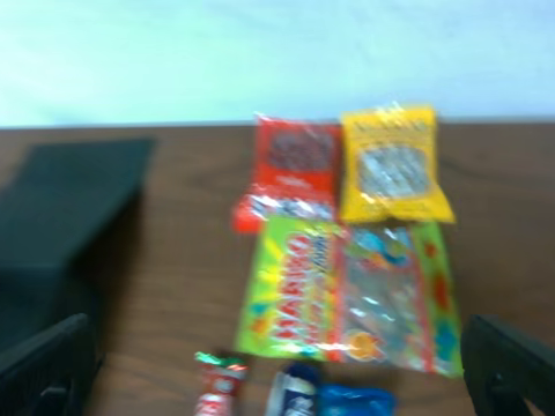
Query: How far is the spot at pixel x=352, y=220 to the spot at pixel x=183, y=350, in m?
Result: approximately 0.208 meters
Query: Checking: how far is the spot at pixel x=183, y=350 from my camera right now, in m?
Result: approximately 0.346 meters
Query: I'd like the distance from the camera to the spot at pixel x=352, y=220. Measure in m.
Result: approximately 0.390 meters
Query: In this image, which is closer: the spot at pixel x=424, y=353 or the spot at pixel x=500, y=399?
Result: the spot at pixel x=500, y=399
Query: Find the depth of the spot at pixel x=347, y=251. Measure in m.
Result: approximately 0.364 meters
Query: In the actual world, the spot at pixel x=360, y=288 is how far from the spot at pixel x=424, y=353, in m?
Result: approximately 0.073 meters
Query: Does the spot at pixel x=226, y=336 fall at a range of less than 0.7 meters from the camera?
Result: yes
